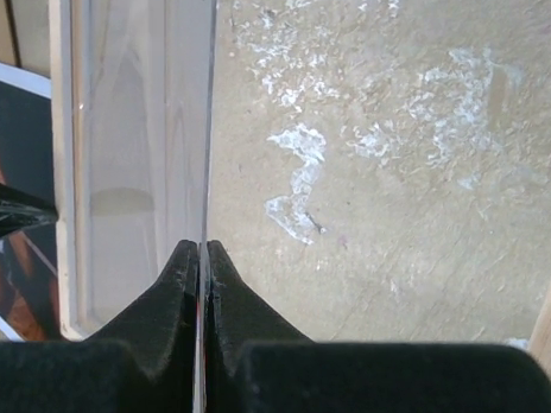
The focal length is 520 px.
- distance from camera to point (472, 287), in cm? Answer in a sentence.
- The camera is separated from point (472, 287) by 22.4 cm.
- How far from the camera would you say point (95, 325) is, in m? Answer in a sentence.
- Point (95, 325) appears at a camera distance of 0.418 m.
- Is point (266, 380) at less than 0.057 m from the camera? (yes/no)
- Yes.
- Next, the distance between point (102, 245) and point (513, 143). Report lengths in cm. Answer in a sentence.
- Measured point to point, point (102, 245) and point (513, 143) are 29.0 cm apart.
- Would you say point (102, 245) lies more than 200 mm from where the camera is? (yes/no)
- Yes.
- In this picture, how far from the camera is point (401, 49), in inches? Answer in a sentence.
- The camera sees point (401, 49) at a depth of 8.6 in.
